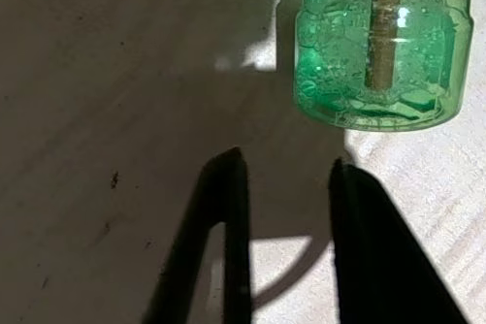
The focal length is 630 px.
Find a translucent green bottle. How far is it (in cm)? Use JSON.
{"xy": [383, 25], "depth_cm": 14.5}
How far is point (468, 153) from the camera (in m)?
0.196
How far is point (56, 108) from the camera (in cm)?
16.6
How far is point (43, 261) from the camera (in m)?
0.183
